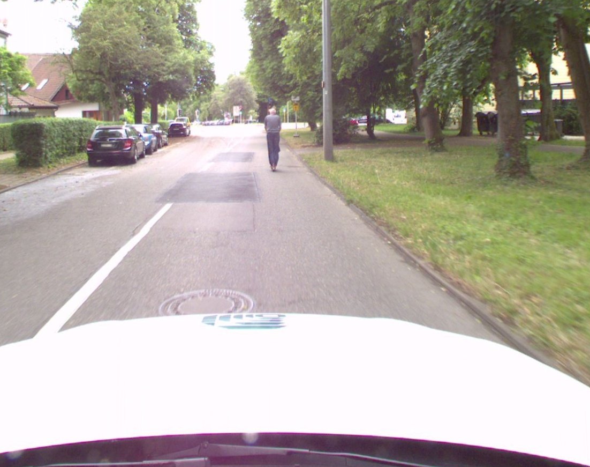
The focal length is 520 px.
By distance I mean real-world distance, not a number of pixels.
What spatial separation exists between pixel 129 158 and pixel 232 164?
4.05 meters

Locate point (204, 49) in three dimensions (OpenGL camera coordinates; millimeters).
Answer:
(-8086, 15718, -42889)

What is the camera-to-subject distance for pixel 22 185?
1249 centimetres

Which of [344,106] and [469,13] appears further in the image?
[344,106]

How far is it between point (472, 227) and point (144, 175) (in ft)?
33.9

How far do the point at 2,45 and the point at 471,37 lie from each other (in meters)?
25.7

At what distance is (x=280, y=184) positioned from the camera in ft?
40.6

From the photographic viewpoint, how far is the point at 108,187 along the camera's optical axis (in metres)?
12.0

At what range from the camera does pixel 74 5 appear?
14.9m

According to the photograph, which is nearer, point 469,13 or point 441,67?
point 469,13

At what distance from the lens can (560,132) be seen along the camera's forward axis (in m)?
28.6

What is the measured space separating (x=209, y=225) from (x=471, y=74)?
630 centimetres

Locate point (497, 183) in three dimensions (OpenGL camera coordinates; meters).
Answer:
(3.75, 0.98, -10.34)

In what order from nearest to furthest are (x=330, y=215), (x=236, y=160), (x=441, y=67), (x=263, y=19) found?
(x=330, y=215) → (x=441, y=67) → (x=236, y=160) → (x=263, y=19)

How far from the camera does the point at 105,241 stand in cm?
667

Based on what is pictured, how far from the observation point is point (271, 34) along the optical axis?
31.5 m

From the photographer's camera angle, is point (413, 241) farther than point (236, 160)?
No

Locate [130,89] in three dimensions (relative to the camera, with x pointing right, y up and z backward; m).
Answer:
(-12.47, 10.37, -36.60)

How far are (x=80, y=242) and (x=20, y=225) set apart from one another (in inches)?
71.6

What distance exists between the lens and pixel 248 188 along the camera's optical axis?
38.0 ft

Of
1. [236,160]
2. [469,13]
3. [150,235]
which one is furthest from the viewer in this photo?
[236,160]

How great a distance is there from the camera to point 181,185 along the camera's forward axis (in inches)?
476

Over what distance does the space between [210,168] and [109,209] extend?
26.1ft
